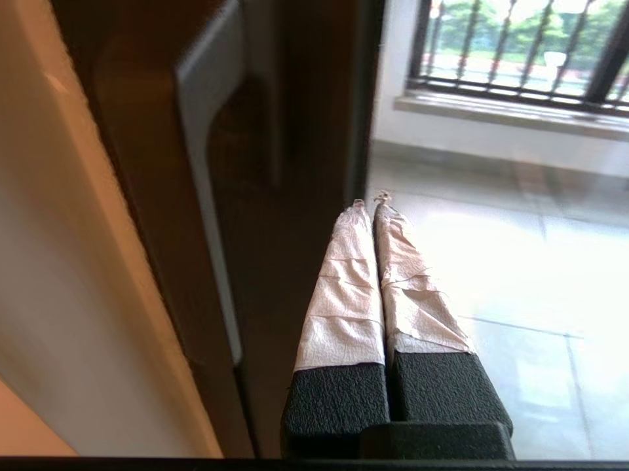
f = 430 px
From where this photo was taken, how far away is the surface at <548, 281>? Answer: The camera is 1.57 metres from the surface at <548, 281>.
What is the distance between the camera and the surface at <442, 230>? Answer: Roughly 1.78 metres.
How far does the surface at <571, 122> sit from the surface at <559, 297>? Answer: Looks like 0.84 metres.
How far is the surface at <492, 181> from where the picture was taken? Answer: Its depth is about 1.99 metres.
Find the depth of the surface at <571, 122>. Answer: The camera is 1.85 metres from the surface at <571, 122>.
What's the depth of the surface at <538, 120> in this frame? Answer: Looks like 1.85 metres.
What's the range from the camera to the surface at <485, 292>? Answer: 1.54 metres.
